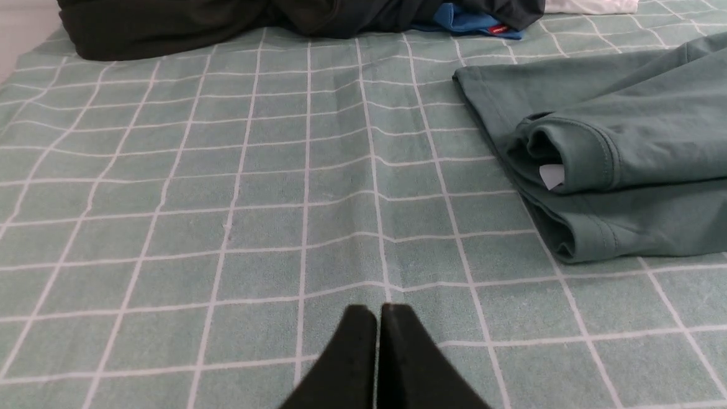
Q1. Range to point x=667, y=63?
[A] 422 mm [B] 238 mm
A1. A

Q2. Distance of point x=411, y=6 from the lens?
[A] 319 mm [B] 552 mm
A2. B

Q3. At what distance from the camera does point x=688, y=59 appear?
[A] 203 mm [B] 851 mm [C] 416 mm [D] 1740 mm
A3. C

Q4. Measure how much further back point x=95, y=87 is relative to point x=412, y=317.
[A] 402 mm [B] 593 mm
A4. A

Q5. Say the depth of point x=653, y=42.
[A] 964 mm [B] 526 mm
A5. B

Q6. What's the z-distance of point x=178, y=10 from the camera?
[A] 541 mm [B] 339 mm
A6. A

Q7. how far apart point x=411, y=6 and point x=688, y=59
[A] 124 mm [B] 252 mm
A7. B

